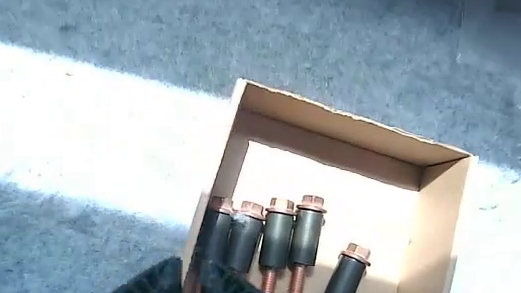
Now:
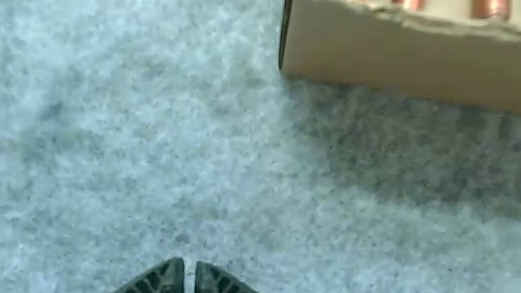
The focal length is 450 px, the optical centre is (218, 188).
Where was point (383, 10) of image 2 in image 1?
out of view
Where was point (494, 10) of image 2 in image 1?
out of view
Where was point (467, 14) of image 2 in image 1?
out of view
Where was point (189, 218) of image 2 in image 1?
out of view
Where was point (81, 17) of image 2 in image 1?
[61, 277]
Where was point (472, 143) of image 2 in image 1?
out of view
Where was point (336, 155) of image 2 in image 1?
out of view
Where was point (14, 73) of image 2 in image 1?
out of view
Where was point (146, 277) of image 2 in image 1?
on the gripper
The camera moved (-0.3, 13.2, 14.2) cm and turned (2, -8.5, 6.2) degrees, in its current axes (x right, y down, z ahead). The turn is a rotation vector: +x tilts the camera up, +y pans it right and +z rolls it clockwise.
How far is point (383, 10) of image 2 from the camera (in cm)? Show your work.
In image 1: out of view, so can't triangulate
Depth ≈ 9.5 cm
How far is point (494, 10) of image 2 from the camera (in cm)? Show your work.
In image 1: out of view, so can't triangulate
Depth ≈ 13.2 cm
